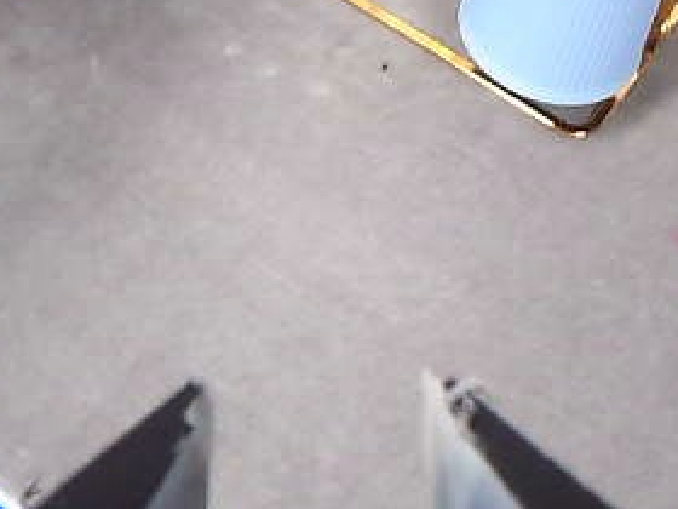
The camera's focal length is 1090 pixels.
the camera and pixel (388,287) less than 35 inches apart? yes
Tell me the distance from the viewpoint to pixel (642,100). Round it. about 20 inches
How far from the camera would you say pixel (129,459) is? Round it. about 4 inches
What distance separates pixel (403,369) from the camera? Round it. about 18 inches
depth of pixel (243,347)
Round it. about 18 inches
